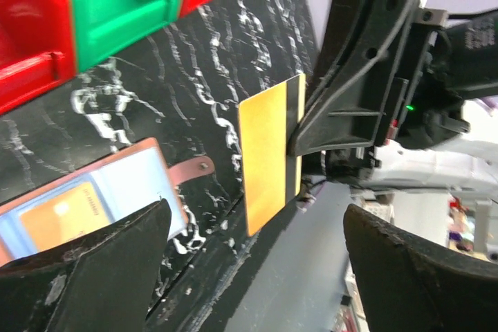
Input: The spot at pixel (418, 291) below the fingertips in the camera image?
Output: yes
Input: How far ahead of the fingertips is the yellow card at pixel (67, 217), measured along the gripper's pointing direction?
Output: 3.7 centimeters
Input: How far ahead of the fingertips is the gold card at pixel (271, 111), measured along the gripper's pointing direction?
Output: 3.7 centimeters
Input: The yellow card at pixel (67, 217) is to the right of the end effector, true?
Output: no
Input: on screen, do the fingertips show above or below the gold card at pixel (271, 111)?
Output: below
